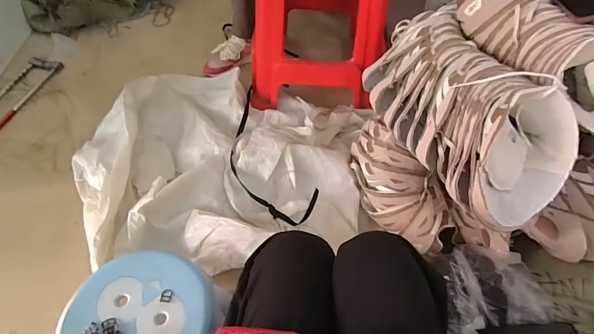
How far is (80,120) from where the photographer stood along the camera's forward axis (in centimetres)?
98.2

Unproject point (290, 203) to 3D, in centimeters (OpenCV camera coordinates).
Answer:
(-1.5, 8.8, 79.9)

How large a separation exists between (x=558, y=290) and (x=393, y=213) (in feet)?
1.036

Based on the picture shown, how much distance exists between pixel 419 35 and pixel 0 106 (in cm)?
120.1

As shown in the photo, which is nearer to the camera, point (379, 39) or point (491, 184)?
point (491, 184)

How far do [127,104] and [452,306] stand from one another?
0.911 meters

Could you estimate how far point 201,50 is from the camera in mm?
1181

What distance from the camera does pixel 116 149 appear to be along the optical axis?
0.823 meters

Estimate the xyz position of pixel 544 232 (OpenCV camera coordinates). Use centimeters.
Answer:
(43.4, 11.5, 58.4)

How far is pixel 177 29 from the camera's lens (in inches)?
48.95

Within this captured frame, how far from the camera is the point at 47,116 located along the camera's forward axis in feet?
3.194

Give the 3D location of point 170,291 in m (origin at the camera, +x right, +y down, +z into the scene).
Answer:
(-0.205, 0.202, 0.539)

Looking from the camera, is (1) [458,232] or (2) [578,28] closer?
(2) [578,28]

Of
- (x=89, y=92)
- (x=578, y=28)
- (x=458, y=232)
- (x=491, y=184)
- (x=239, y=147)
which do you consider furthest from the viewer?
(x=89, y=92)

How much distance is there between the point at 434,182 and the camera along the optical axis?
0.740 meters

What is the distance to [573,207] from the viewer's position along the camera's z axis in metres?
0.579

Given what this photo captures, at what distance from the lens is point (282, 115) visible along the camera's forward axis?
958 millimetres

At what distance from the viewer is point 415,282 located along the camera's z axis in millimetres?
336

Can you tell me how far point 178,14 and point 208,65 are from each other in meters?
0.397

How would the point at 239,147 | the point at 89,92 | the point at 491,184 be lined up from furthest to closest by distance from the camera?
the point at 89,92 → the point at 239,147 → the point at 491,184

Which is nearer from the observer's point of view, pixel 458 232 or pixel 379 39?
pixel 458 232

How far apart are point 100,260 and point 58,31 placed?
96.3cm

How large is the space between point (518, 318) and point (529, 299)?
4.5 centimetres
